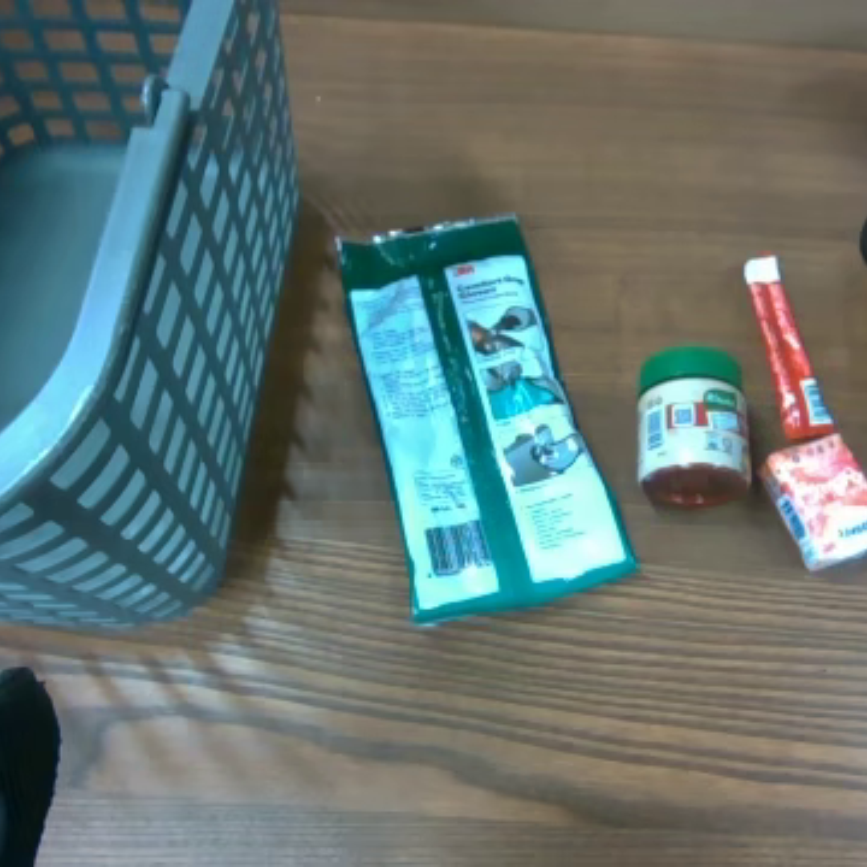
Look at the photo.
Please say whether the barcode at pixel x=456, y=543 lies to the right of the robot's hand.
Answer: no
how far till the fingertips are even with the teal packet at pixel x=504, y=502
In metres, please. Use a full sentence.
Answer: The axial distance from the jaws to the teal packet at pixel x=504, y=502 is 0.349 metres.
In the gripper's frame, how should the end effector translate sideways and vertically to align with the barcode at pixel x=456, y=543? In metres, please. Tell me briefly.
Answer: You'd move 0.026 metres left and 0.195 metres down.
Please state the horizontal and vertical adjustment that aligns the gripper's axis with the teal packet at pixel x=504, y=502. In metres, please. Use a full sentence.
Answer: It's 0.004 metres right and 0.180 metres down in the gripper's frame.
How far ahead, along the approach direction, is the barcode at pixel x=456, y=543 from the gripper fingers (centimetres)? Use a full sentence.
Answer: The along-axis distance from the fingertips to the barcode at pixel x=456, y=543 works out to 32.6 centimetres.
